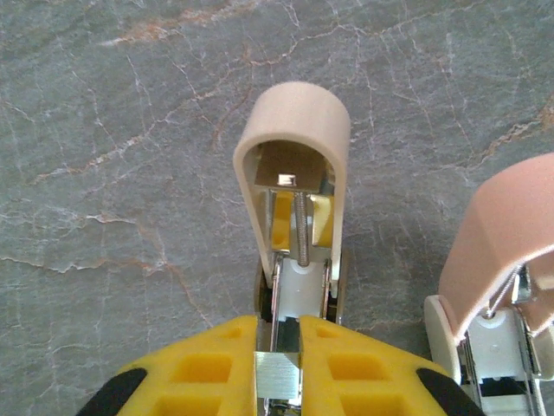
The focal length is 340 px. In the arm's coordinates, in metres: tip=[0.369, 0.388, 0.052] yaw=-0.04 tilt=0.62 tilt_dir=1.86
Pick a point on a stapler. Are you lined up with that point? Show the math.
Stapler: at (489, 316)
Going straight down, the gripper lands at: (289, 324)
Offset right in the picture ≈ 0.057 m
Offset up in the picture ≈ 0.003 m
Picture right, in the arm's axes = (cos(yaw), sin(yaw)) = (cos(-0.04), sin(-0.04)) = (0.999, -0.040)
Picture up, in the arm's axes = (-sin(yaw), cos(yaw)) = (0.040, 0.999)
Move = offset right * picture right + offset up * picture up = 0.057 * (0.999, -0.040) + 0.003 * (0.040, 0.999) = (0.057, 0.001) m
Target = tip + move = (0.369, 0.388) + (0.057, 0.001) = (0.426, 0.389) m
Length of the move = sqrt(0.057^2 + 0.001^2) = 0.057 m
Lined up (within 0.02 m)? 0.057 >= 0.02, so no
